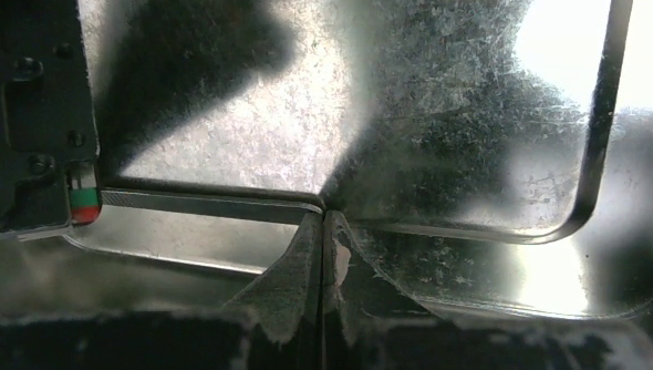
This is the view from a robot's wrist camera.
The z-distance from the camera to the surface at (209, 111) is 15.3 cm.
The surface at (164, 235) appears at a camera distance of 18.9 cm.
The range from the camera to the surface at (210, 197) is 17.2 cm.
The surface at (154, 155) is at a depth of 17.0 cm.
In the comparison between the surface at (273, 183) and the surface at (70, 181), the closer to the camera is the surface at (70, 181).
The depth at the surface at (352, 296) is 8.4 cm.
